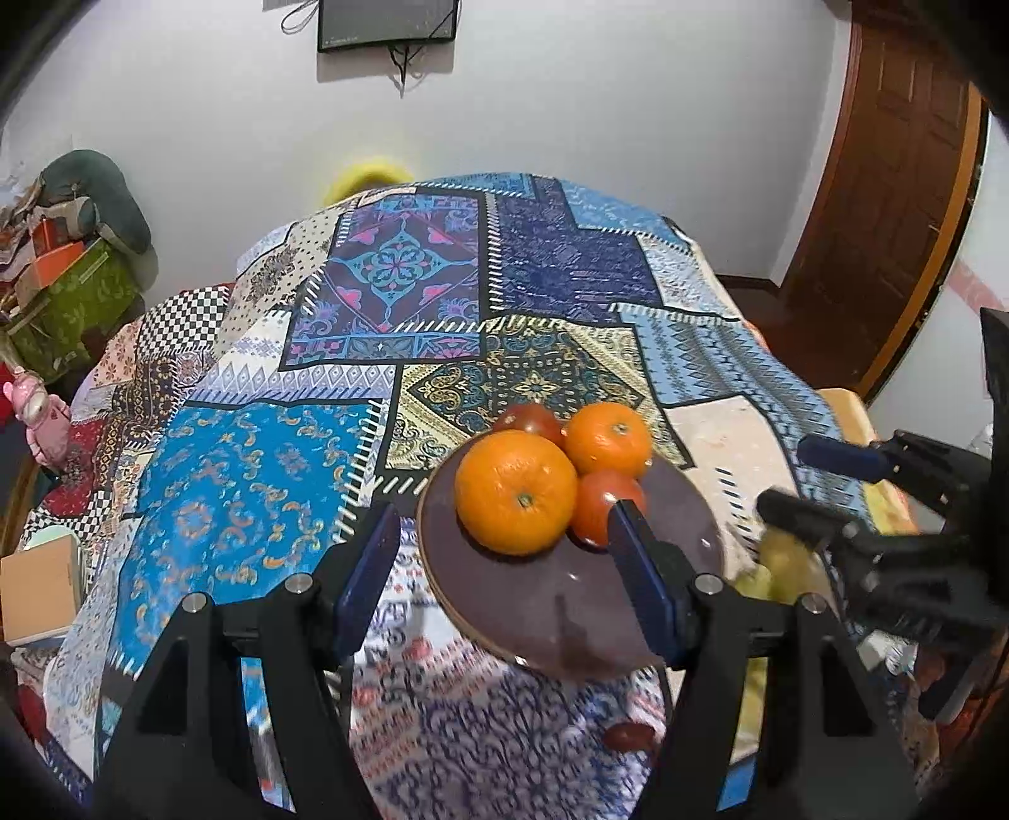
The vertical direction in the picture that takes the patchwork cloth @ [379, 328] to the large orange @ [516, 485] is down.
the depth move for the patchwork cloth @ [379, 328] to reach the large orange @ [516, 485], relative to the camera, is closer
